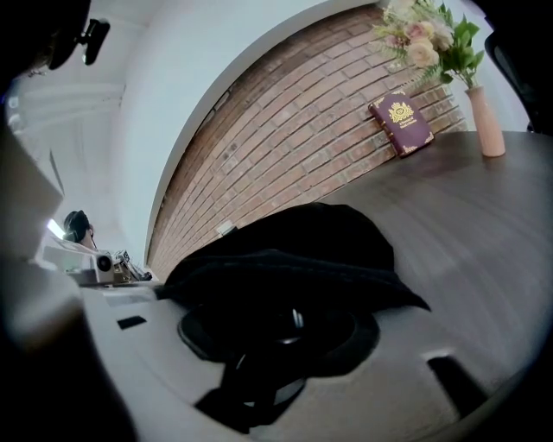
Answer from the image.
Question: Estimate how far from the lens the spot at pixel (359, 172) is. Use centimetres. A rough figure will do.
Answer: roughly 46 cm

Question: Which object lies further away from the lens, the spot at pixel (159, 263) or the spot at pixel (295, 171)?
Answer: the spot at pixel (159, 263)

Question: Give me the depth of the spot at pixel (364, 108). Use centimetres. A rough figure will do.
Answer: roughly 35 cm

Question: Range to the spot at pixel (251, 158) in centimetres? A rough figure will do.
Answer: roughly 59 cm

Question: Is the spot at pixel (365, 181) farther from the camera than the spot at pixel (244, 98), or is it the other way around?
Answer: the spot at pixel (244, 98)

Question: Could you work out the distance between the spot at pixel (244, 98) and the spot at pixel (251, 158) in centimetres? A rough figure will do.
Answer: roughly 29 cm

